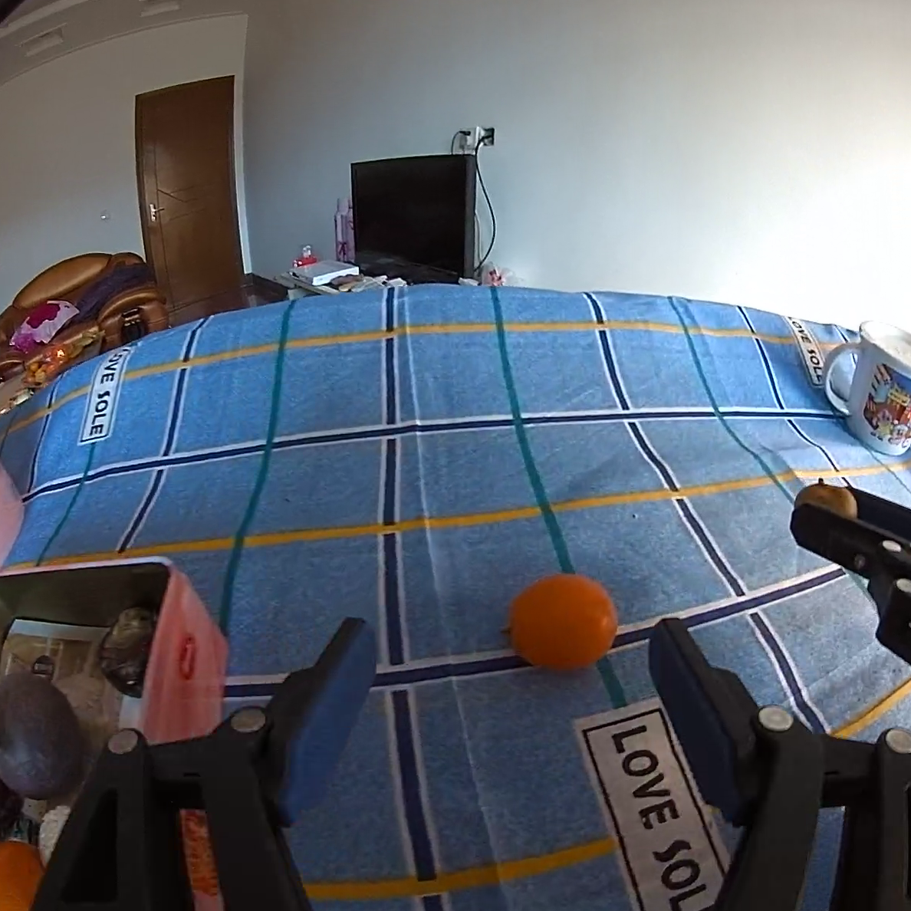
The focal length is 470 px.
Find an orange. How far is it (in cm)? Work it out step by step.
Pixel: (562, 619)
Opposite edges: (508, 622), (618, 622)
Size in pixels = 618 - 508 = 110 px
Real size ≈ 4.0 cm
Distance = focal length * real size / size in pixels = 470 * 4.0 / 110 = 17.1 cm
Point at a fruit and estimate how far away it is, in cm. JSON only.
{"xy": [827, 500], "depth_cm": 15.5}
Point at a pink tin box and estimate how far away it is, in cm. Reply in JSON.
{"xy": [182, 654], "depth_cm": 12.2}
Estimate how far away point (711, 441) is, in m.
0.300
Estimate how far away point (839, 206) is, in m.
0.713
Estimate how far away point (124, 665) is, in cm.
12.5
